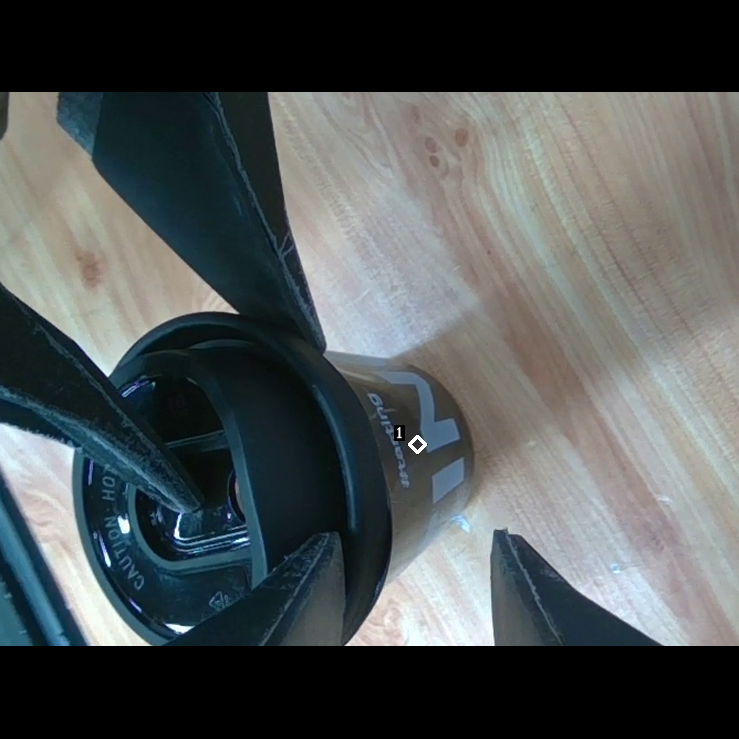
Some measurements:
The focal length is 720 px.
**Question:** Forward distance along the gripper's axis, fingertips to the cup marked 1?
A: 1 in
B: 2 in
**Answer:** B: 2 in

